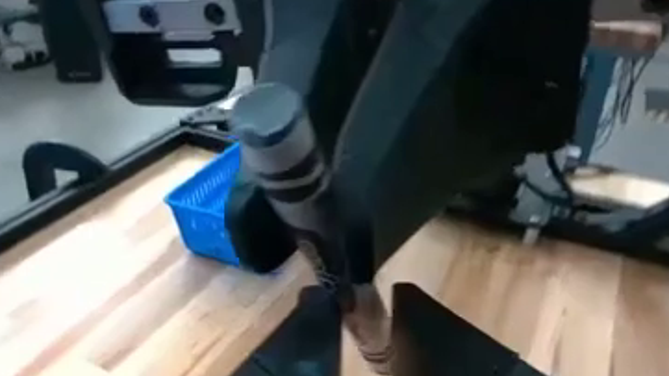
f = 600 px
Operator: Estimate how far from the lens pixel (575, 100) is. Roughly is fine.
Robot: ~13 cm
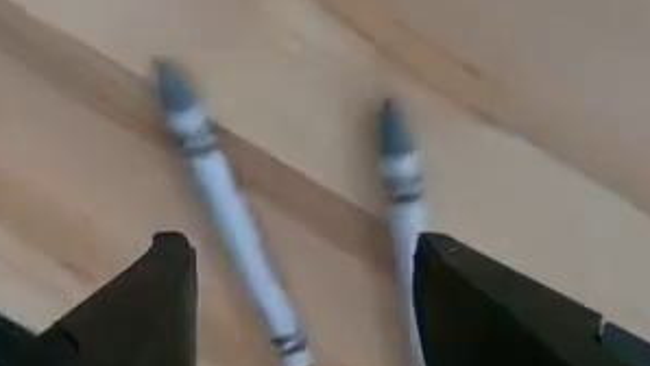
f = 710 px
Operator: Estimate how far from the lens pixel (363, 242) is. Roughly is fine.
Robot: ~18 cm
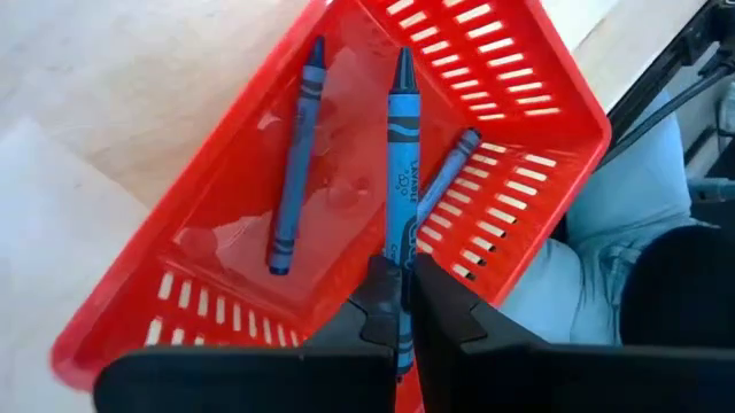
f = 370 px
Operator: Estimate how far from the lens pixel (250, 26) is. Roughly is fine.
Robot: ~13 cm
